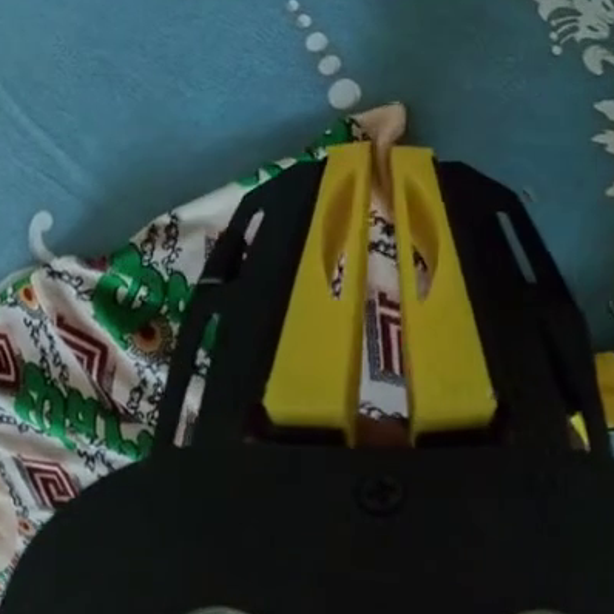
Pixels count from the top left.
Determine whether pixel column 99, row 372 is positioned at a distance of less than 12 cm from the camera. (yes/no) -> no
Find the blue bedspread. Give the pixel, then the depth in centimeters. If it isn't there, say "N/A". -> column 97, row 30, 23.6 cm
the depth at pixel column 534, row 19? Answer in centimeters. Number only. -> 20.4
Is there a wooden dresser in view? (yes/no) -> no
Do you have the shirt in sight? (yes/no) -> yes
